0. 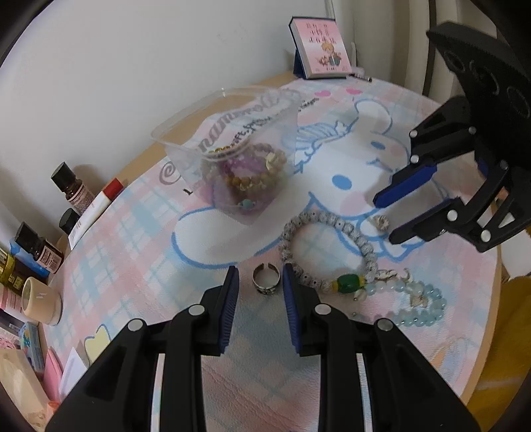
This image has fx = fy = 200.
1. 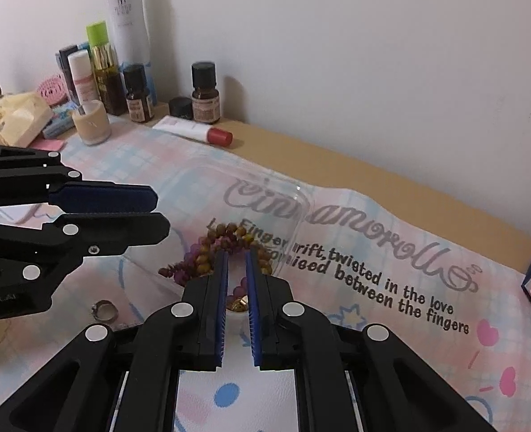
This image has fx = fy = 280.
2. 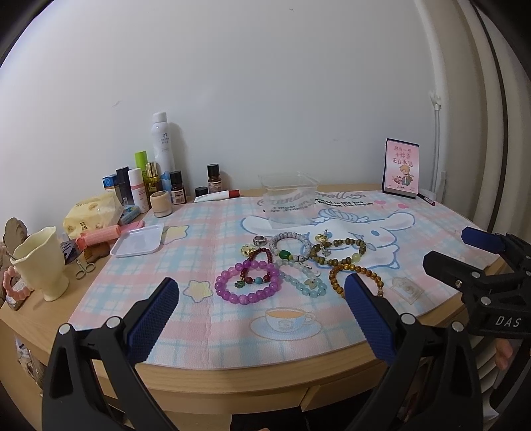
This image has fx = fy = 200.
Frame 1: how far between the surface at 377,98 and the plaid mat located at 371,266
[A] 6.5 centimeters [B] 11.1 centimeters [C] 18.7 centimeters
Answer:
C
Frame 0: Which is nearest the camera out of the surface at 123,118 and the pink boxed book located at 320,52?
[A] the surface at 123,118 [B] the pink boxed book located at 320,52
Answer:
A
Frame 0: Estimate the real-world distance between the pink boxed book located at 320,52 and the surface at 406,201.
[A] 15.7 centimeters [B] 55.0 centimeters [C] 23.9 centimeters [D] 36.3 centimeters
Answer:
D
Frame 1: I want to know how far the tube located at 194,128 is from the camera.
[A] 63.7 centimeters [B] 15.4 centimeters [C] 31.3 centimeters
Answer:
C
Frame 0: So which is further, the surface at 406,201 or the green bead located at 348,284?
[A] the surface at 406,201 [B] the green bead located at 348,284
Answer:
A
